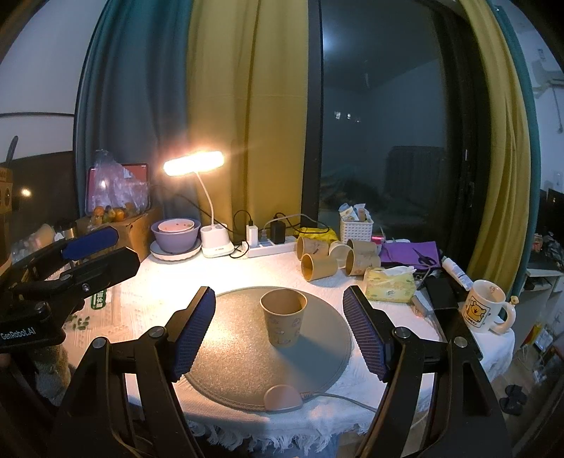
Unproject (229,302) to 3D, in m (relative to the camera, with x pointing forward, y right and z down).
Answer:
(0.445, -0.106, 0.154)

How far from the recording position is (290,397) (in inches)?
8.93

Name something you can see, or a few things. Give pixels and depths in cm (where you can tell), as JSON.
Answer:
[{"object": "mat", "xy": [239, 366], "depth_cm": 28.6}, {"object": "cable", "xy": [340, 396]}, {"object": "lit desk lamp", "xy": [193, 163], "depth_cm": 49.7}]

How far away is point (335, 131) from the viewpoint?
711 mm

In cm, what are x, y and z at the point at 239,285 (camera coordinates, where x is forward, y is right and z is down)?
(51.7, -9.5, 13.3)

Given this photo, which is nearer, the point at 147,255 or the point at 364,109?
the point at 147,255

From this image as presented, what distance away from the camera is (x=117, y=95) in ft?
1.590

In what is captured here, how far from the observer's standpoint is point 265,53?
1.599 ft

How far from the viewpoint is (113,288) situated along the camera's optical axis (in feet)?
1.399

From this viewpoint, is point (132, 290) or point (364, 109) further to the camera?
point (364, 109)

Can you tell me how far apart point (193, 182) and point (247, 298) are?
41.4 cm

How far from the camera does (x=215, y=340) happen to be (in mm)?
339

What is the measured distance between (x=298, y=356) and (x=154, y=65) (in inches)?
35.87

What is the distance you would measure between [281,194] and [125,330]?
0.578m

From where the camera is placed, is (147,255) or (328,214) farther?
(328,214)

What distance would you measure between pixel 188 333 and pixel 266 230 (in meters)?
0.642

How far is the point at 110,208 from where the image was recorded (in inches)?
19.78

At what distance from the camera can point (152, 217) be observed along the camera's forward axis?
0.642 meters
